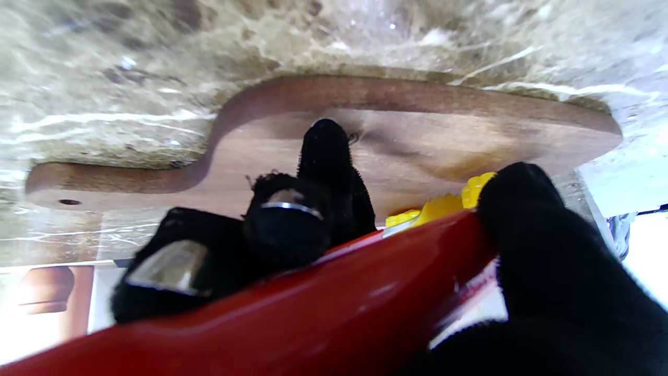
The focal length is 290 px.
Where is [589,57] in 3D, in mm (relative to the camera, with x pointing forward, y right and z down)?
(114, 108, -53)

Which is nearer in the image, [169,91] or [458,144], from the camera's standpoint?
[169,91]

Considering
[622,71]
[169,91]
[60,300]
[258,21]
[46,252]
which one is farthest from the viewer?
[60,300]

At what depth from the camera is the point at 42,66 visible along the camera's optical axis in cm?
8.8

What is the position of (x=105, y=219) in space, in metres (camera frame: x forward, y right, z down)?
(0.236, -0.182, 0.027)

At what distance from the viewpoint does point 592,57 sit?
0.115 m

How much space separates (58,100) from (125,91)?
0.081 ft

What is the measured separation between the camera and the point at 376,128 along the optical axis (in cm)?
12.0

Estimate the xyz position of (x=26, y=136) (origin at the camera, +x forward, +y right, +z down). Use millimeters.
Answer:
(119, -127, -22)

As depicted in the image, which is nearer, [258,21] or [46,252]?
[258,21]

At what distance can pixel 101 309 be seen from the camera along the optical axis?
481mm

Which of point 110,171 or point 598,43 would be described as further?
point 110,171

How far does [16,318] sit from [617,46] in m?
0.757

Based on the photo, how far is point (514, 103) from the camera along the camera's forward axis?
129 millimetres

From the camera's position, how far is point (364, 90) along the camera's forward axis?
10.6 cm

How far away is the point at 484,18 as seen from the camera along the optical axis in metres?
0.091

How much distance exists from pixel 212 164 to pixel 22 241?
283mm

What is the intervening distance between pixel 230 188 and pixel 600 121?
207 mm

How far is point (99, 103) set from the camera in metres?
0.106

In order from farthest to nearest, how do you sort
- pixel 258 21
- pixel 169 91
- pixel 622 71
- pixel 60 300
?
pixel 60 300
pixel 622 71
pixel 169 91
pixel 258 21

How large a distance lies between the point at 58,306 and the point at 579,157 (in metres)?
0.695

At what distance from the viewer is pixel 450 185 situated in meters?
0.208

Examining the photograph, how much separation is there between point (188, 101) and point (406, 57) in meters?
0.084
